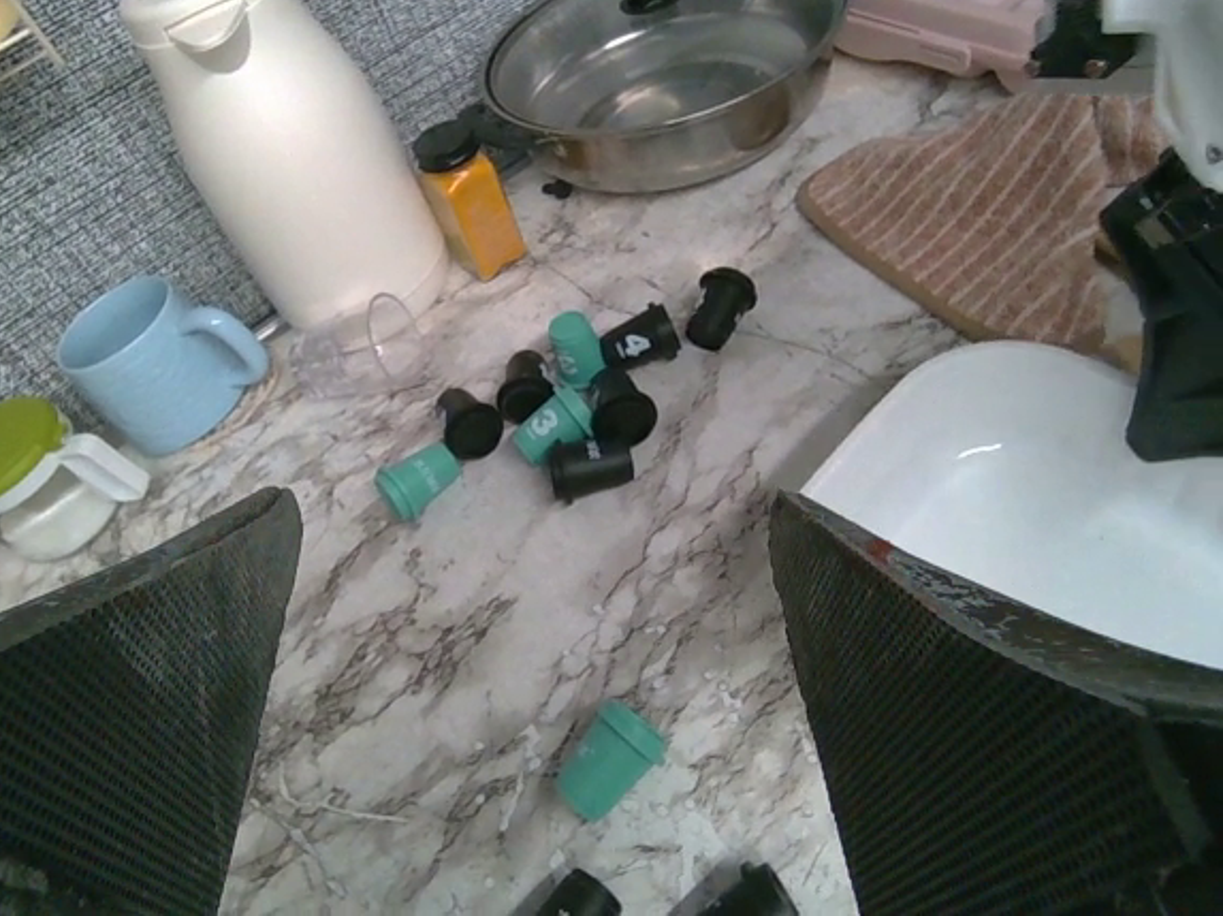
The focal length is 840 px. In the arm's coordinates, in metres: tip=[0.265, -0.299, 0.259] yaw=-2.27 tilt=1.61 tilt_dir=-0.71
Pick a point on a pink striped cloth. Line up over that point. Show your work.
Pink striped cloth: pixel (974, 216)
Spot straight below the gripper: (698, 864)
Gap right in the picture ≈ 0.203 m
Gap up in the picture ≈ 0.317 m
Picture right, in the arm's axes = (cos(yaw), sin(yaw)) = (cos(-2.27), sin(-2.27)) = (-0.644, -0.765)
Picture up, in the arm's axes = (-sin(yaw), cos(yaw)) = (0.765, -0.644)
Move = gap right × picture right + gap up × picture up = 0.203 × (-0.644, -0.765) + 0.317 × (0.765, -0.644) = (0.112, -0.359) m
Goal = tip + move = (0.265, -0.299) + (0.112, -0.359) = (0.377, -0.658) m
Length of the move = √(0.112² + (-0.359)²) = 0.376 m
Lined up to begin with (within 0.02 m)? 0.376 ≥ 0.02, so no
